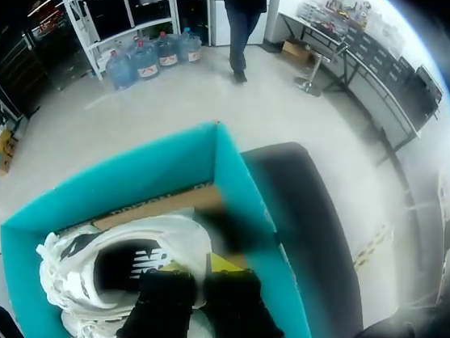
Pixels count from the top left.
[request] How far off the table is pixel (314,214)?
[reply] 0.0 inches
